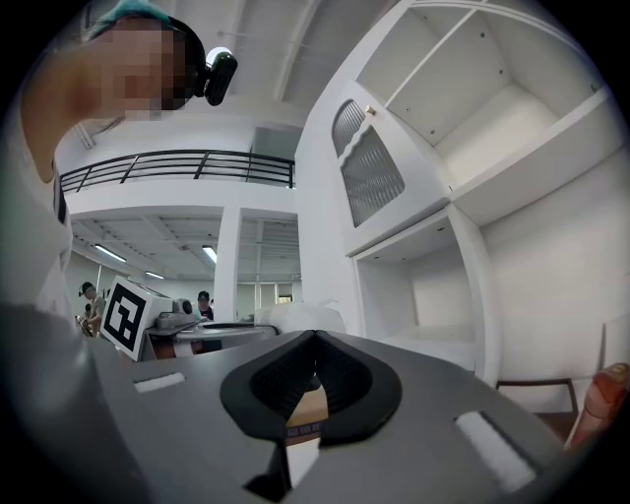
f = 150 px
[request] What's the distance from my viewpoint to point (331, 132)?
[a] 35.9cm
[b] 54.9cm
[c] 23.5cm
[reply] b
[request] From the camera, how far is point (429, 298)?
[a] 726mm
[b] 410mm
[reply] b
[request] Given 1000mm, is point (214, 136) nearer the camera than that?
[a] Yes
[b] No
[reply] b
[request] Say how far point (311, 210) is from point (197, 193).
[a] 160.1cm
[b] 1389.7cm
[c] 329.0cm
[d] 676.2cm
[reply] a
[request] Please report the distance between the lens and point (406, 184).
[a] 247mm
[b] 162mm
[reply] a
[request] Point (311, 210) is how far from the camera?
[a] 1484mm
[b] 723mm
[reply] a
